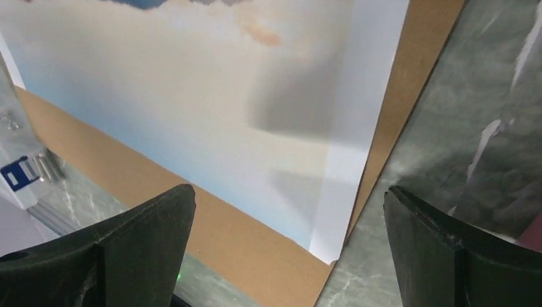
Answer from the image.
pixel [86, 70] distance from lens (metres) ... 0.24
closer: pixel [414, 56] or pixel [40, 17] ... pixel [414, 56]
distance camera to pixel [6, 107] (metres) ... 0.34
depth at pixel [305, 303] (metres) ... 0.24
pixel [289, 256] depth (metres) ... 0.22
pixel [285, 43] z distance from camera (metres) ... 0.13
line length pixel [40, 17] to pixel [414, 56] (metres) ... 0.24
